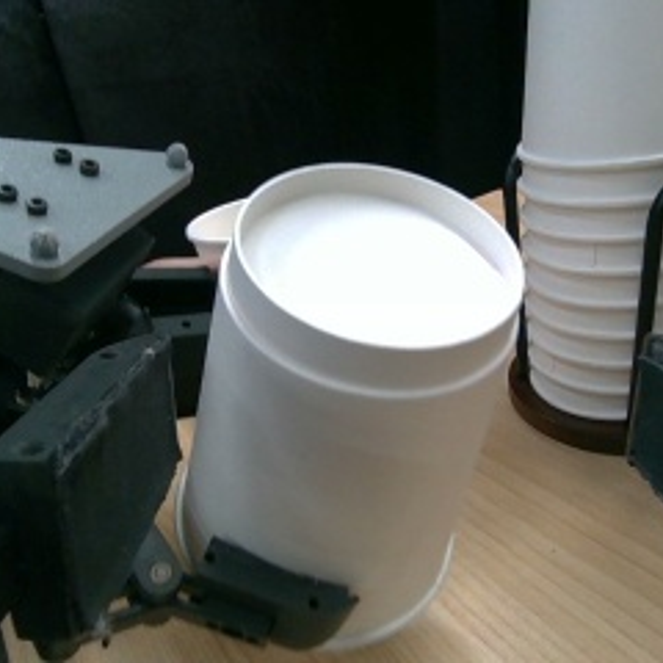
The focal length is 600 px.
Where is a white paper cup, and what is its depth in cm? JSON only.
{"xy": [368, 294], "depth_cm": 11.9}
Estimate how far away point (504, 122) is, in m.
1.57
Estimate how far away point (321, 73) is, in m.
1.30
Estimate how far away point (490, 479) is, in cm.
27.8
